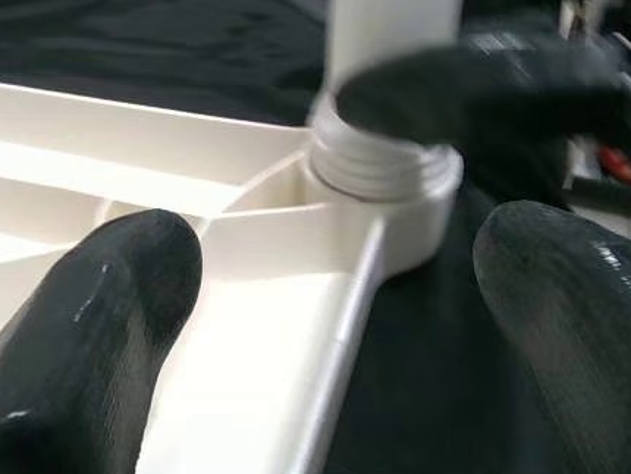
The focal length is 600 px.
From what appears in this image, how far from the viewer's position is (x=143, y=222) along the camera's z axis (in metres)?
0.088

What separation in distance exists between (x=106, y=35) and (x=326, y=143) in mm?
167

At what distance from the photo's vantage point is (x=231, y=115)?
241 mm

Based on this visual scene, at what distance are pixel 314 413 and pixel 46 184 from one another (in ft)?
0.404

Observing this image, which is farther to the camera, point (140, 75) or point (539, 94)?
point (140, 75)

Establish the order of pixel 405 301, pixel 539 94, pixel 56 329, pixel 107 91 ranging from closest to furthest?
pixel 56 329 → pixel 539 94 → pixel 405 301 → pixel 107 91

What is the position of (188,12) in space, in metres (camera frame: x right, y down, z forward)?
(-0.067, -0.119, 0.305)

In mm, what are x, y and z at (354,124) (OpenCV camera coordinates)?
(11, -33, 172)

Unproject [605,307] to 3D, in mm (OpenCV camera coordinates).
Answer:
(33, 8, 70)

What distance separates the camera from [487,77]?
144 mm

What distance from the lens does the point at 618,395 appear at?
0.066 m

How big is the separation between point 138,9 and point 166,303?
0.265 metres

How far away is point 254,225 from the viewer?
0.598 ft

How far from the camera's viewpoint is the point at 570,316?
0.075 meters

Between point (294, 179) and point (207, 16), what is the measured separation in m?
0.149

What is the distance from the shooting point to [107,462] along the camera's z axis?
0.064m

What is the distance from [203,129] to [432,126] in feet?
0.301

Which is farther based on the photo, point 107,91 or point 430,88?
point 107,91

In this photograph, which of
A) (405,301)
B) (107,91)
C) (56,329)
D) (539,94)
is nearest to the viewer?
(56,329)

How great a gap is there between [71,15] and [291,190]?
0.186 m

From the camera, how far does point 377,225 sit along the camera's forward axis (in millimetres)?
178

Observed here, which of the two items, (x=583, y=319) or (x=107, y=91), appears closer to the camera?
(x=583, y=319)

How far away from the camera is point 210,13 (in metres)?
0.305
